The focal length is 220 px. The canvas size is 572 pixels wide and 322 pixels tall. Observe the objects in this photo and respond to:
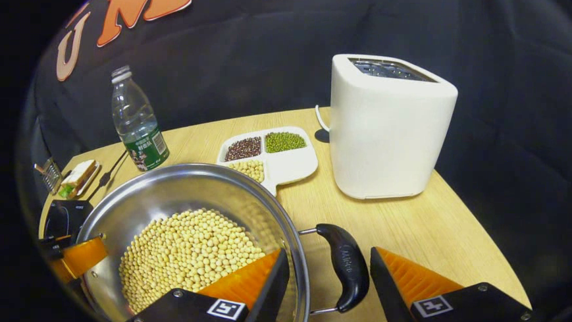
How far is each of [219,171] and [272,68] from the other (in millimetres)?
380

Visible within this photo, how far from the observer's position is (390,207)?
0.728 feet

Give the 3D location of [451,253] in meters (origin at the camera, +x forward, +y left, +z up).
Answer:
(0.149, -0.167, -0.115)

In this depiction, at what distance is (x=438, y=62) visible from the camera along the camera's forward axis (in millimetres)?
433

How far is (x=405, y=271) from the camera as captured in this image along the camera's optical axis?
90 mm

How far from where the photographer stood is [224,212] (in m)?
0.217

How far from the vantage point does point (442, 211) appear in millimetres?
198

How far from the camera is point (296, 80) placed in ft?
1.628

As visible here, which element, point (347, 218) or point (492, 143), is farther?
point (492, 143)

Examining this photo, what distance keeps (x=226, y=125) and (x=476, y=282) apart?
528 millimetres

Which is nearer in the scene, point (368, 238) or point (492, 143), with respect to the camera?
point (368, 238)

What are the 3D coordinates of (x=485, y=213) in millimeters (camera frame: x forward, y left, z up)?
(468, -690, -219)

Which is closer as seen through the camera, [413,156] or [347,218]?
[413,156]

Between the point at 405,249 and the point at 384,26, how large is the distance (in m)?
0.561

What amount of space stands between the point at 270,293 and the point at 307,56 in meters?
0.522

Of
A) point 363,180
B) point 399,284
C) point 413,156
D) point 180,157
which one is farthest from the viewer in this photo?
point 180,157

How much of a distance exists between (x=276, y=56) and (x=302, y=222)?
1.414 ft

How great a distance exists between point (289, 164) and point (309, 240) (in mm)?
126

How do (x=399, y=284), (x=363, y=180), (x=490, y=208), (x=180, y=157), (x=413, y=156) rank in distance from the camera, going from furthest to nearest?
1. (x=490, y=208)
2. (x=180, y=157)
3. (x=363, y=180)
4. (x=413, y=156)
5. (x=399, y=284)

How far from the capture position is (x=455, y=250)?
5.92 inches

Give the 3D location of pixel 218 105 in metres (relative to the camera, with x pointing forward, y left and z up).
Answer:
(0.520, 0.182, 0.164)

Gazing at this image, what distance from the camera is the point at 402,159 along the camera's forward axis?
0.608 feet

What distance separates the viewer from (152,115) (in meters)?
0.239
